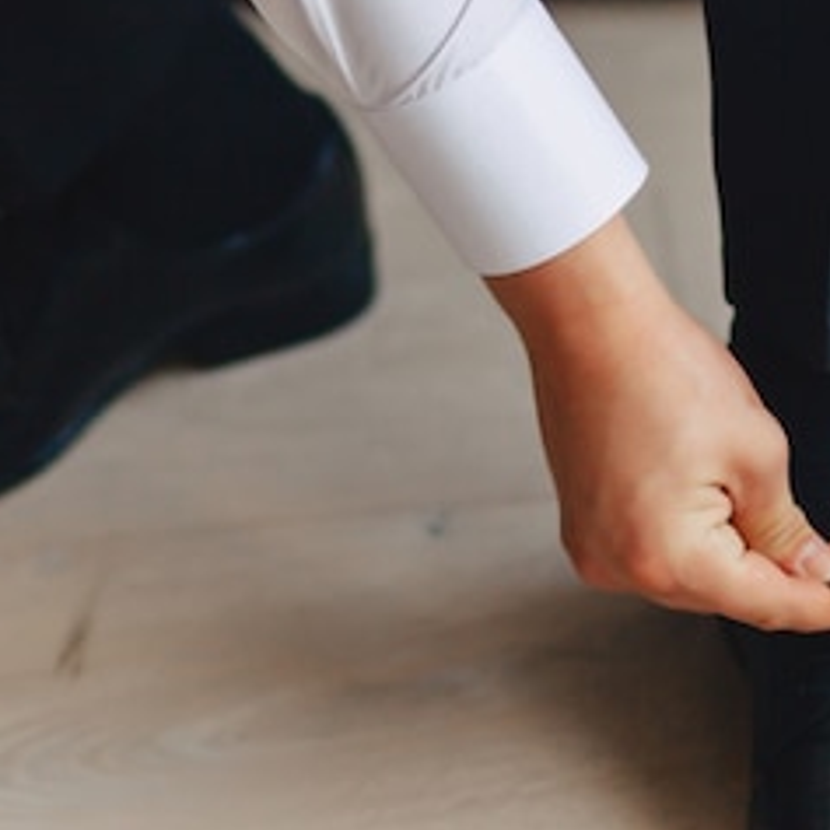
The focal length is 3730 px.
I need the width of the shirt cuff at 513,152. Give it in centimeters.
8.8 cm
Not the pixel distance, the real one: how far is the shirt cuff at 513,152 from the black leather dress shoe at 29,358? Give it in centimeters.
38.3 cm
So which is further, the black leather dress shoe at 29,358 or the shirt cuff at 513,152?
The black leather dress shoe
